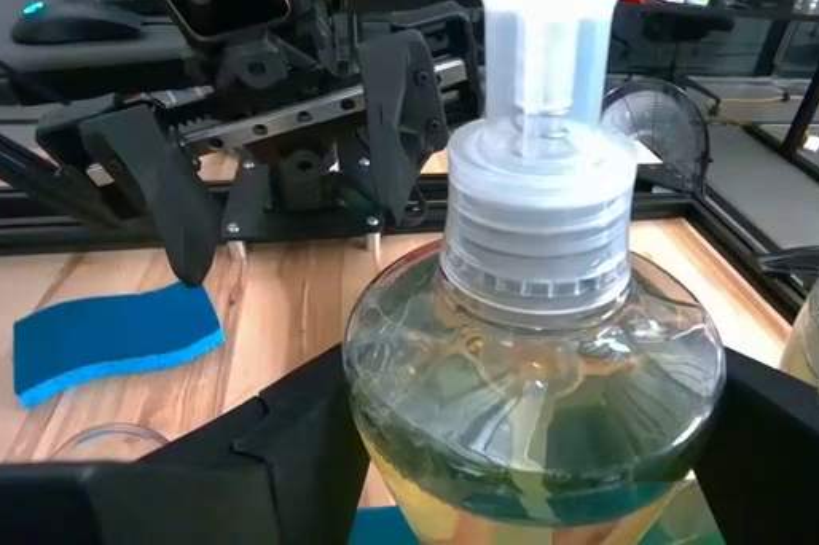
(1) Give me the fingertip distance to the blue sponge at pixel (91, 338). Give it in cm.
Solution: 33.0 centimeters
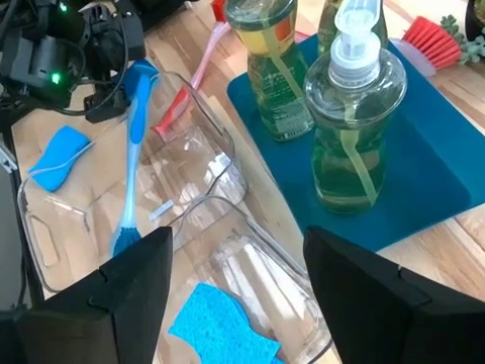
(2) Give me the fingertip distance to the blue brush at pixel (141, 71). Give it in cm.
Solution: 33.0 centimeters
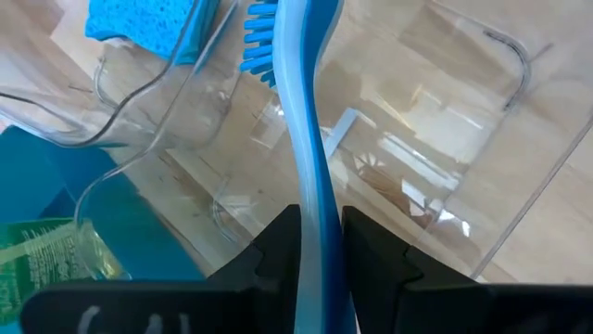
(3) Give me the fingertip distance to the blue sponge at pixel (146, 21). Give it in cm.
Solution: 23.1 centimeters
